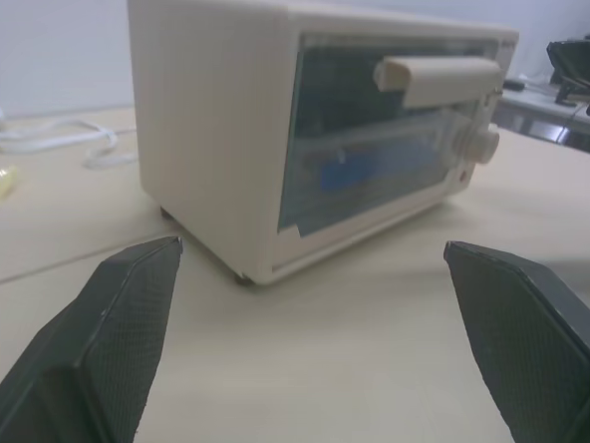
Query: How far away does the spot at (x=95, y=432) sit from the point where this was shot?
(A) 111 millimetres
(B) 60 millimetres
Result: (B)
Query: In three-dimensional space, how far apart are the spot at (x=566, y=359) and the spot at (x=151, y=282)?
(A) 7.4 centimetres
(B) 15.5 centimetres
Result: (A)
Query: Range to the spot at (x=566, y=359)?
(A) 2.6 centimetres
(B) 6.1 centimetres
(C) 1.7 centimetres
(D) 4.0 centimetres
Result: (B)
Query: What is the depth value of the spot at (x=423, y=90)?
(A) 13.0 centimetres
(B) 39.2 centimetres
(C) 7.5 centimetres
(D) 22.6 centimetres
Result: (D)
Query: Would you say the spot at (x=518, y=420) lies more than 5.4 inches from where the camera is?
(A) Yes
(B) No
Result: (B)
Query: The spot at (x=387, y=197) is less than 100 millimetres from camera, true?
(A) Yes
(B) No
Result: (B)
